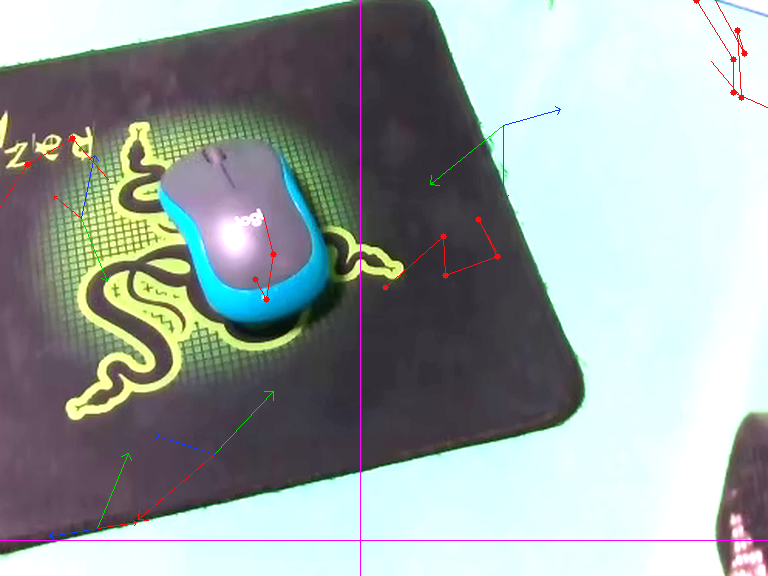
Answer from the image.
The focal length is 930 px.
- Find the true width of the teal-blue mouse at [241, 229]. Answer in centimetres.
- 5.0 cm
